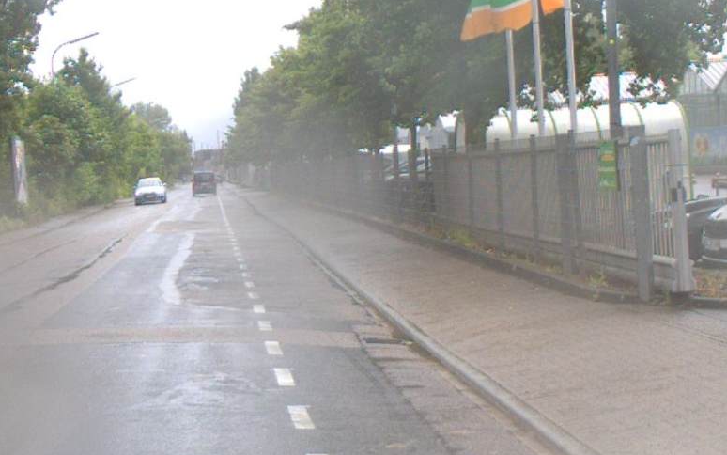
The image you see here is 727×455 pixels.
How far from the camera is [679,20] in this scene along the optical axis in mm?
27516

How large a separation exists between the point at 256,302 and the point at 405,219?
50.0 feet

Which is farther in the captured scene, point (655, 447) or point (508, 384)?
point (508, 384)

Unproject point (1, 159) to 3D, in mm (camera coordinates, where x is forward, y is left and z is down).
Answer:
(62664, 15136, -2698)

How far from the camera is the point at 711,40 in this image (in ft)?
91.3

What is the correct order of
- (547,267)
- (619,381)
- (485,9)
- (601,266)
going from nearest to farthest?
1. (619,381)
2. (601,266)
3. (547,267)
4. (485,9)

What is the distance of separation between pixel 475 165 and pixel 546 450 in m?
16.6

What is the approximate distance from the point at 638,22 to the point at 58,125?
5180 centimetres

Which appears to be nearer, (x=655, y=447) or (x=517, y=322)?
(x=655, y=447)

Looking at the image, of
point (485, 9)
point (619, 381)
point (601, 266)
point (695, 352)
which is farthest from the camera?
point (485, 9)

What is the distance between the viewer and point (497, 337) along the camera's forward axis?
14.7m

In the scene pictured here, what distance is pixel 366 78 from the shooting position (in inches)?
1404

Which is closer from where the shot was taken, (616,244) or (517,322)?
(517,322)

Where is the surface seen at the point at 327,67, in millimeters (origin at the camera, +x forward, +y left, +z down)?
(43117, 1028, -4353)

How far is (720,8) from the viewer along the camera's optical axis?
2840cm

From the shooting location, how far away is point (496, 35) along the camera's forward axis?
2442 centimetres

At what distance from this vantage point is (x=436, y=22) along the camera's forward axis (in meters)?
27.4

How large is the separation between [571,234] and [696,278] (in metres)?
1.82

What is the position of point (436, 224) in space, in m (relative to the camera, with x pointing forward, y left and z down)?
(29.53, -1.40, -0.06)

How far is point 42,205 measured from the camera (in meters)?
67.3

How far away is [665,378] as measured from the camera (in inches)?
428

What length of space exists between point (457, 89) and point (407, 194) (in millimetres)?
6155

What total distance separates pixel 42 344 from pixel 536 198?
8.24 m
